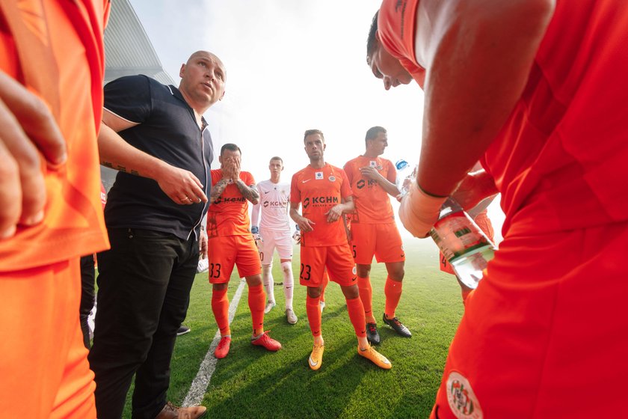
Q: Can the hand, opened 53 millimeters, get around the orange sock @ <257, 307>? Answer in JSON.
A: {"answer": false}
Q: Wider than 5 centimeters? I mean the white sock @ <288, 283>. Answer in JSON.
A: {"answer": true}
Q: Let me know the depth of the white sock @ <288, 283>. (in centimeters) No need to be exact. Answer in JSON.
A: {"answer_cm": 281}
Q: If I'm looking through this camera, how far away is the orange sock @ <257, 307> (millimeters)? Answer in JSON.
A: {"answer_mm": 2081}
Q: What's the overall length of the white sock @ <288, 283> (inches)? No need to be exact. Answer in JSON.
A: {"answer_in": 18}
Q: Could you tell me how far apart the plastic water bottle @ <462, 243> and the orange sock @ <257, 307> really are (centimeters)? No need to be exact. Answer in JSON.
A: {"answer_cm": 161}
